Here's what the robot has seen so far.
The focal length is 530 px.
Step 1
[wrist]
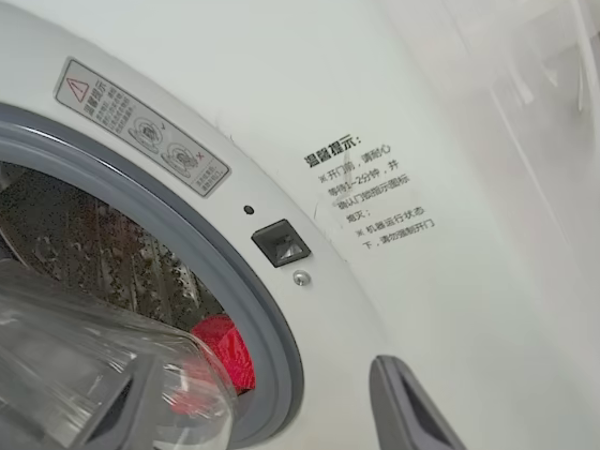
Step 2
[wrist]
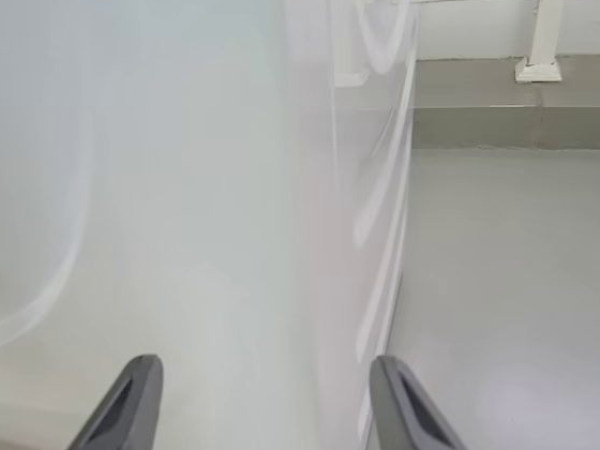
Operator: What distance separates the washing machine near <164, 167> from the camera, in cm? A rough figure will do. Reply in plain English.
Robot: Looks like 18 cm.
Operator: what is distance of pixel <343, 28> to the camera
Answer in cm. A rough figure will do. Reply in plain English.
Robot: The depth is 21 cm.
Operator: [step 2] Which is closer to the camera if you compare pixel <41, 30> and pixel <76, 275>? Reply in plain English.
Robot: It looks like pixel <41, 30> is nearer.
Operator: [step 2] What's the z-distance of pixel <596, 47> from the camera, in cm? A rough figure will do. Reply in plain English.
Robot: 100 cm.
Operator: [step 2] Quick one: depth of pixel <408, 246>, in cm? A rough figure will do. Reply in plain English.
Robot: 71 cm, roughly.
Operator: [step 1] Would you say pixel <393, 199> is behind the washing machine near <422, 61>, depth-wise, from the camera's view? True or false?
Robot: true
